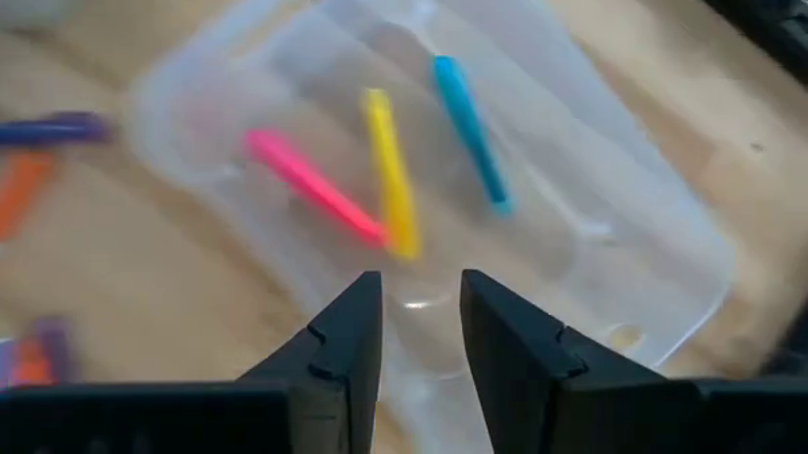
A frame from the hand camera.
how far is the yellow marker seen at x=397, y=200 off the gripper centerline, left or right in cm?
left by 0.4 cm

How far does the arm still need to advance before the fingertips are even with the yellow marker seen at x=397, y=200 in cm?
around 11.3 cm

